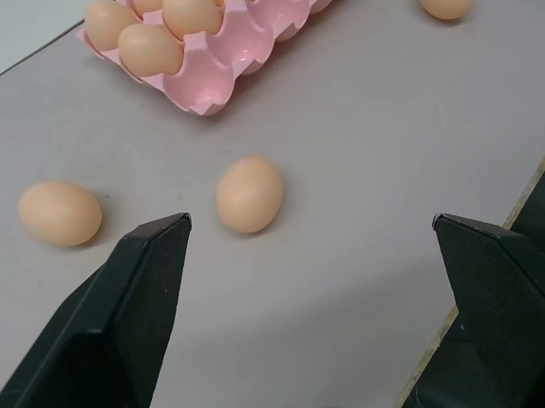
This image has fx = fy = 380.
Could you check which is nearer to the camera, the point at (530, 380) or the point at (193, 102)?
Answer: point at (530, 380)
What depth would a depth sensor at the camera report for the point at (162, 323) in inches? Roughly is fine. Leave out the unit.
Answer: 3
Estimate the camera's range to the point at (167, 304). (Unit: inches) Roughly is fine. Leave out the unit.
Answer: 3
Tell me the distance from the camera to the point at (196, 69). (Unit: inches) Roughly is fine. Leave out the unit.
Answer: 11
Give the depth of the point at (338, 261) relative to the camera. (Unit: inches) Roughly is fine. Leave out the unit.
Answer: 9
How far away from the viewer does the point at (498, 273) sit in inches? Roughly is fine. Leave out the unit.
Answer: 3
Between the point at (196, 69) and the point at (162, 323), how far is it in inches? Roughly is fine. Leave out the unit.
Answer: 9
